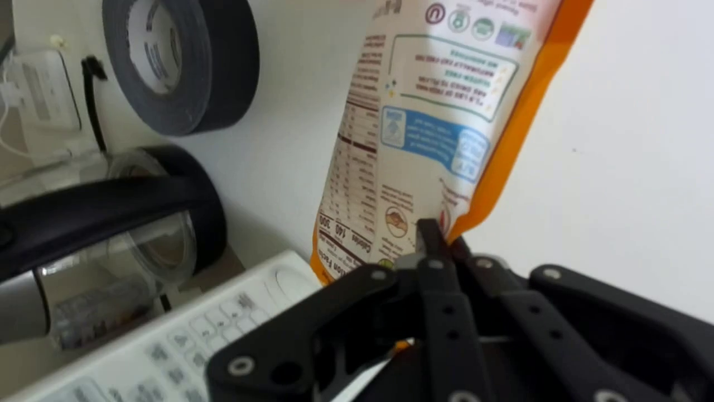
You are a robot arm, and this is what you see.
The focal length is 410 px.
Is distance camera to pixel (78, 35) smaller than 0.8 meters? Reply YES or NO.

YES

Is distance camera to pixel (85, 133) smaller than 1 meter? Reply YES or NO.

YES

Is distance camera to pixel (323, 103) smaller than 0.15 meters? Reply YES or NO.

NO

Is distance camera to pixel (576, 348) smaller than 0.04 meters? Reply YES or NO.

NO

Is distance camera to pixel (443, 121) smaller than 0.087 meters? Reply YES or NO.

NO

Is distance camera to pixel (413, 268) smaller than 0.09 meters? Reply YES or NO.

NO

